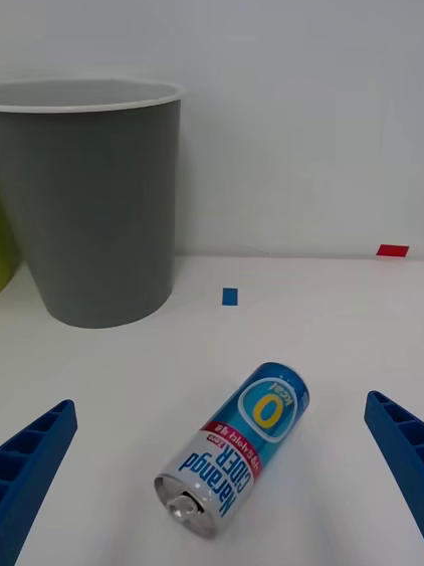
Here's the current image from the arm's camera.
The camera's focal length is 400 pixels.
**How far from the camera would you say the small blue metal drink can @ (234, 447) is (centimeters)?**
Around 25.7 centimetres

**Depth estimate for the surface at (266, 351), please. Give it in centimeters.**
Around 41.0 centimetres

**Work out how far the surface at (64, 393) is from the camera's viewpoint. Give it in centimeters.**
Around 36.0 centimetres

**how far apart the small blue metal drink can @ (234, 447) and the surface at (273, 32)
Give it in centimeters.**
Around 42.6 centimetres

